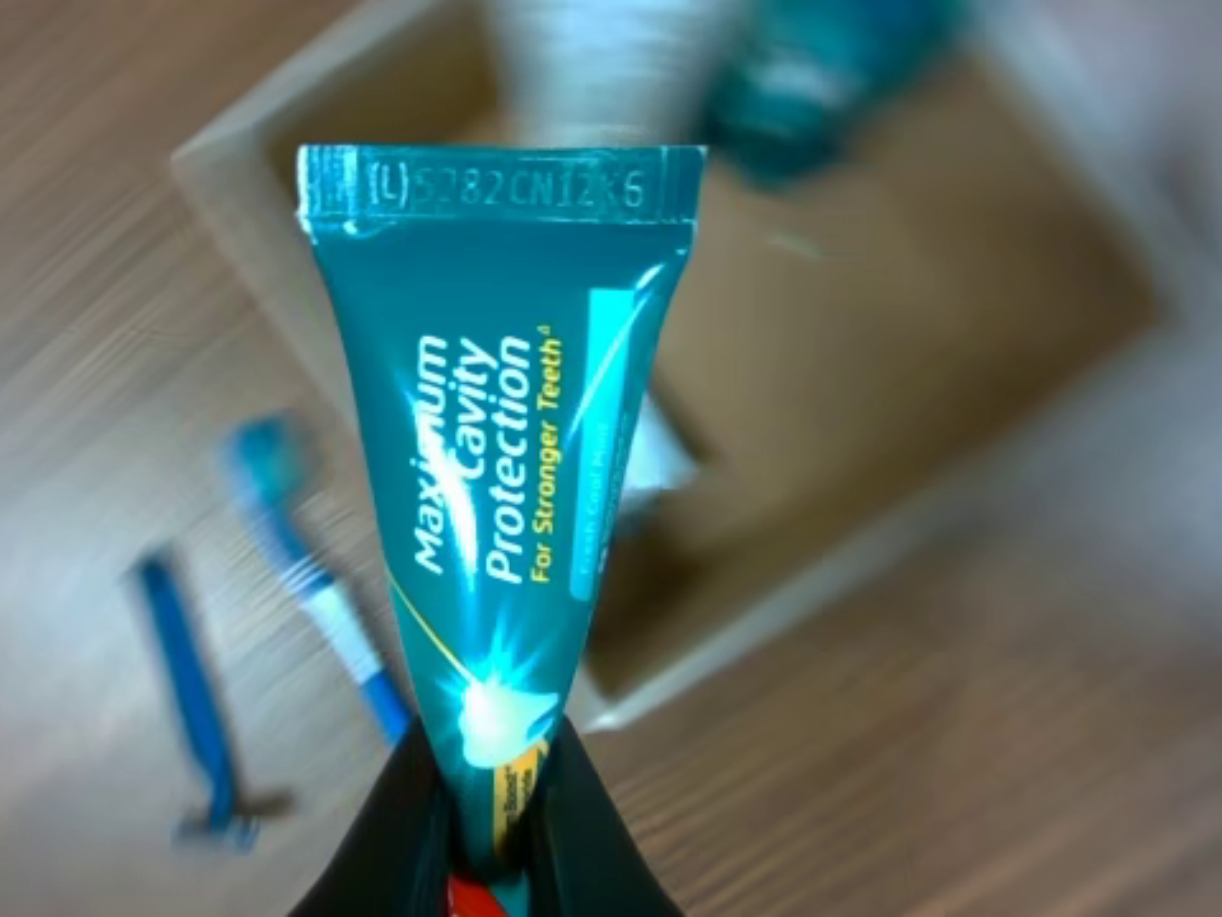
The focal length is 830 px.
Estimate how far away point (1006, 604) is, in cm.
29.9
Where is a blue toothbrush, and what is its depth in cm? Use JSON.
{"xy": [268, 472], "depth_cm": 31.9}
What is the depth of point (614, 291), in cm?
7.0
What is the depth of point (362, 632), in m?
0.31
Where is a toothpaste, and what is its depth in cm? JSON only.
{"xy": [500, 253], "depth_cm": 7.0}
